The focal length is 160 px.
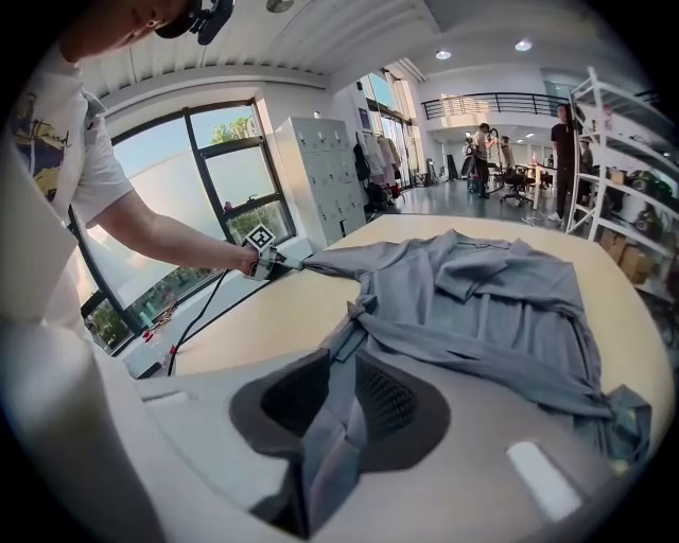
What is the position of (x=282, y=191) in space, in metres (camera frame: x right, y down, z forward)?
(-0.850, -1.171, 2.117)

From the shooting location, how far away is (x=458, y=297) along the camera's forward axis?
22.9 centimetres

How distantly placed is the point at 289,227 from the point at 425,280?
2.444 meters

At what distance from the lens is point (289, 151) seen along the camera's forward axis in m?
1.586

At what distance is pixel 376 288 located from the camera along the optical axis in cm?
29.9

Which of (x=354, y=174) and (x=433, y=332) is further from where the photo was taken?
(x=354, y=174)

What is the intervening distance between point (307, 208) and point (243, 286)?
4.185 ft

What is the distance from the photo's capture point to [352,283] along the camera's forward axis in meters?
0.363

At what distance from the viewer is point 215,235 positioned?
1671 mm

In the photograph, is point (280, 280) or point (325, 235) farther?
point (325, 235)

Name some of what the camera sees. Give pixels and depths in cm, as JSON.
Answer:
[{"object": "worktop", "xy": [255, 309], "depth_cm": 36.6}, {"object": "garment", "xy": [479, 285], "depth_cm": 23.1}]

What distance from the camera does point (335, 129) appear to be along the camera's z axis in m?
1.720

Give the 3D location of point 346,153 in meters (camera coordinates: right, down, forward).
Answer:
(0.075, -1.658, 1.941)

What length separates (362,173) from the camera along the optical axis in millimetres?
2552

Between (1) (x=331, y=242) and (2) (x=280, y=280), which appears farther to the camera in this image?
(1) (x=331, y=242)

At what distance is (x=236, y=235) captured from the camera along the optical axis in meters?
1.877

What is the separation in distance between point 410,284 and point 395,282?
30 millimetres

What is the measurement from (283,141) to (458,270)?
2.217 m
